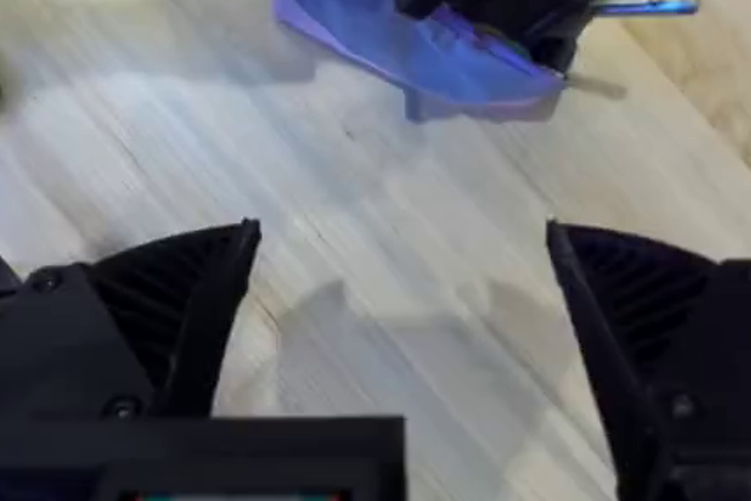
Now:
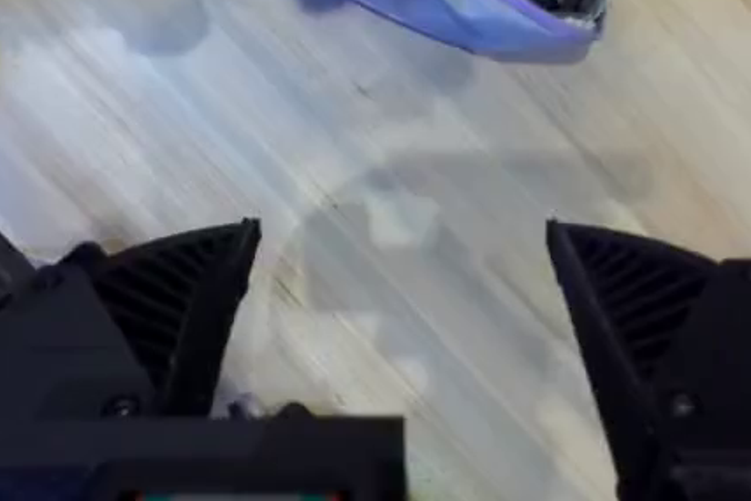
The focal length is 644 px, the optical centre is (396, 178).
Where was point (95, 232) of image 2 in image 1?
[92, 253]
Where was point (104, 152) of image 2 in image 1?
[110, 180]
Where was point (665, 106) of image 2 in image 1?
[609, 159]
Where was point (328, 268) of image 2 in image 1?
[311, 294]
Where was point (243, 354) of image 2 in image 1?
[224, 378]
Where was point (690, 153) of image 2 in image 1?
[632, 200]
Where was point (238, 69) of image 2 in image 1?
[241, 112]
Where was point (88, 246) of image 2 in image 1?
[84, 267]
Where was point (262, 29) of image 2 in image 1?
[266, 79]
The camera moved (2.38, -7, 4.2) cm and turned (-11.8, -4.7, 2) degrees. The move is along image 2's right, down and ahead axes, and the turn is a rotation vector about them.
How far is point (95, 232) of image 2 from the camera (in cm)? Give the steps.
In image 1: (92, 253)
Lens distortion: small
With the camera's turn undone = (92, 253) rotated by (11.8, 4.7, -2) degrees = (156, 129)
Shift in y = 129 - 232 = -103 px
Pixels from centre = 129 - 178 = -49 px
Depth = (focal length × move down - pixels from centre × move ahead) / shift = (644 × (-7) - (-49) × 4.2) / (-103) = (-4508 - (-205.8)) / (-103) = -4302.2 / (-103) = 41.8 cm
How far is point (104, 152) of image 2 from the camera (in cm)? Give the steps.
In image 1: (110, 180)
Lens distortion: small
With the camera's turn undone = (110, 180) rotated by (11.8, 4.7, -2) degrees = (165, 57)
Shift in y = 57 - 152 = -95 px
Pixels from centre = 57 - 178 = -121 px
Depth = (focal length × move down - pixels from centre × move ahead) / shift = (644 × (-7) - (-121) × 4.2) / (-95) = (-4508 - (-508.2)) / (-95) = -3999.8 / (-95) = 42.1 cm
